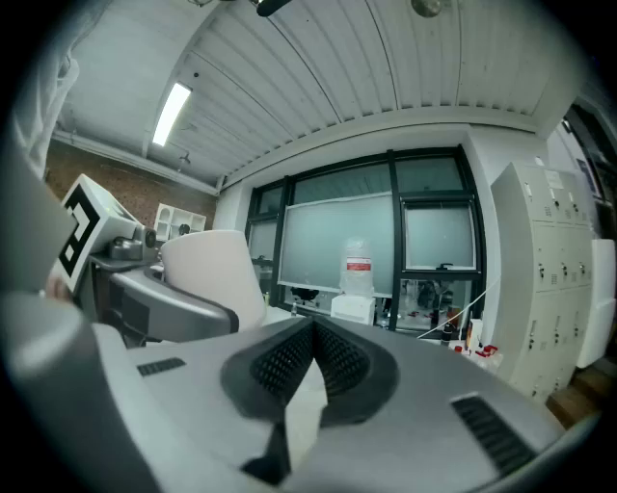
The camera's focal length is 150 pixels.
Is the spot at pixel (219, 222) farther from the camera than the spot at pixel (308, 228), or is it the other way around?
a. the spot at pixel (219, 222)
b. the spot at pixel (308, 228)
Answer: a. the spot at pixel (219, 222)
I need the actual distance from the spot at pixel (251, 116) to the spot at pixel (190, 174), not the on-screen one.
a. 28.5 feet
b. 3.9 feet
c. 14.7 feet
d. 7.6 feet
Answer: d. 7.6 feet
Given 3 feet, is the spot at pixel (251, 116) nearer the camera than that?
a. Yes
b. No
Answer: b. No
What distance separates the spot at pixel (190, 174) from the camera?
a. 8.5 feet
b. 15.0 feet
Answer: a. 8.5 feet
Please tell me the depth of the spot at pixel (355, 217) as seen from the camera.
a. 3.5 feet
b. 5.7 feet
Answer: b. 5.7 feet
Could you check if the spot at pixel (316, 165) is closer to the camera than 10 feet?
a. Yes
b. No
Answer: a. Yes
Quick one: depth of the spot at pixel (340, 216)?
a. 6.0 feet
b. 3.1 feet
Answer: a. 6.0 feet
